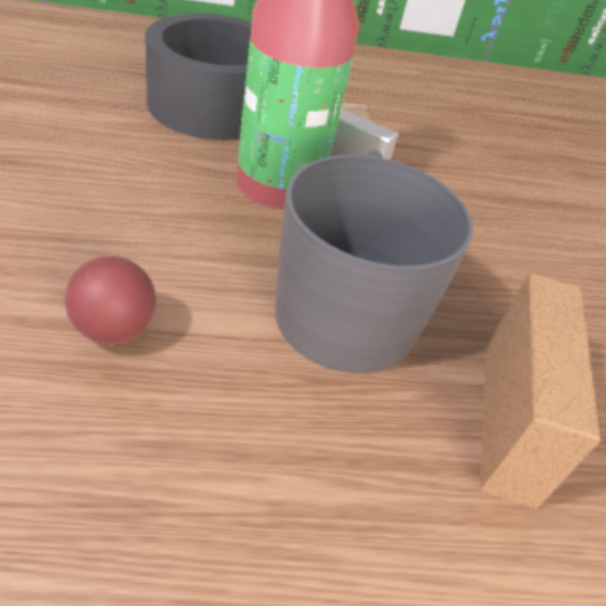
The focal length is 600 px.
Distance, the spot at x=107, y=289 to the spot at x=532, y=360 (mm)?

173

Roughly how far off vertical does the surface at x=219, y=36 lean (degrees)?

0

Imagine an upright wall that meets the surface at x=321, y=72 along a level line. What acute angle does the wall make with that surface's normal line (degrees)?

89

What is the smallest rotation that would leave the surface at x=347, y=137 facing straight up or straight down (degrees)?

90

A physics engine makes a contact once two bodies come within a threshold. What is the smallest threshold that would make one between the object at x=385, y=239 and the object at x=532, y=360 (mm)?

33

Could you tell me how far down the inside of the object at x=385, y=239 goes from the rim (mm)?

68

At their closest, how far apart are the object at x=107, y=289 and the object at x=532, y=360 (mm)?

156

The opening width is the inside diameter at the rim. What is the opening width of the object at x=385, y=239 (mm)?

78

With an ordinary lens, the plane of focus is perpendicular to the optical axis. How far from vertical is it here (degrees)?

43

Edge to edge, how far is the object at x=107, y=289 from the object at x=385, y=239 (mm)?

57

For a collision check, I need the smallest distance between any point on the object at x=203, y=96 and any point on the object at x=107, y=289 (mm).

165

